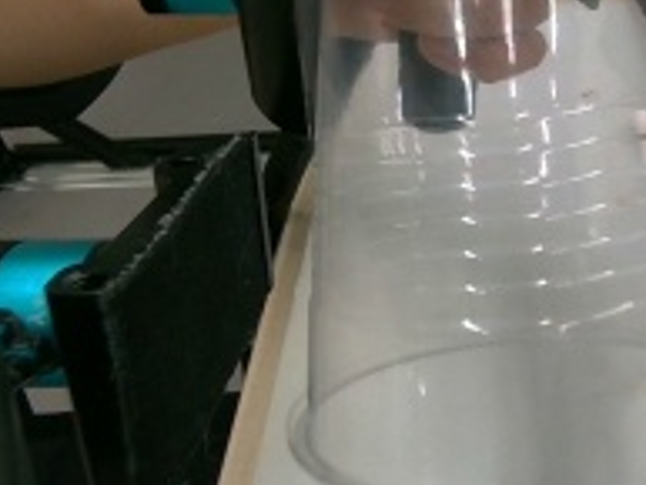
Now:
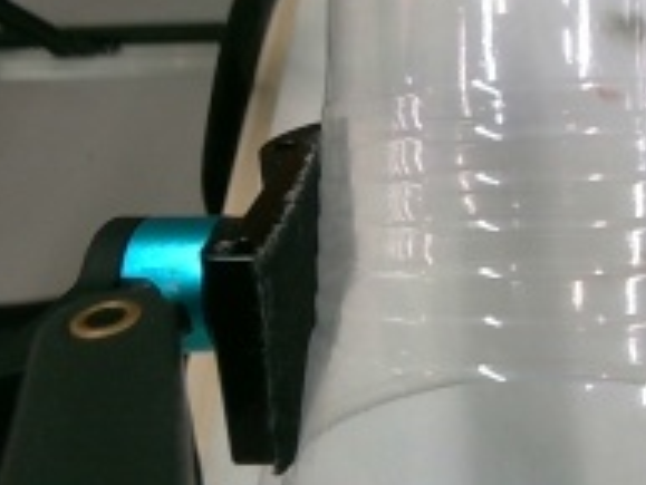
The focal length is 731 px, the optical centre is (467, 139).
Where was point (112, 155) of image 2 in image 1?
hidden
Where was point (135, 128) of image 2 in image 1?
hidden
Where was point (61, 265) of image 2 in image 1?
hidden
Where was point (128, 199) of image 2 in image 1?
hidden
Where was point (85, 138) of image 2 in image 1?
hidden
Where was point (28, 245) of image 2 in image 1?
hidden
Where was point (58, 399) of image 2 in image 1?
on the gripper
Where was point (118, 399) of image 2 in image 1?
on the gripper
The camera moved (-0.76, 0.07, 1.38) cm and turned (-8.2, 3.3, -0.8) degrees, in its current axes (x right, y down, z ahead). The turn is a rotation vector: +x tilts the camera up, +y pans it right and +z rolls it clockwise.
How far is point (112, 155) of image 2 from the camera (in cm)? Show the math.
In image 1: hidden, so can't triangulate
Depth ≈ 133.4 cm
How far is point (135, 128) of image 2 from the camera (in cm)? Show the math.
In image 1: hidden, so can't triangulate
Depth ≈ 139.2 cm
